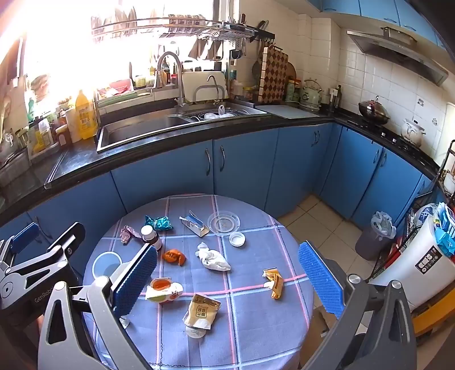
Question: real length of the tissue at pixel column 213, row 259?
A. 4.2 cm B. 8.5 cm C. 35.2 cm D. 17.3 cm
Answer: B

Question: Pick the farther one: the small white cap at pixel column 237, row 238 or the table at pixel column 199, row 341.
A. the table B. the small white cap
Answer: B

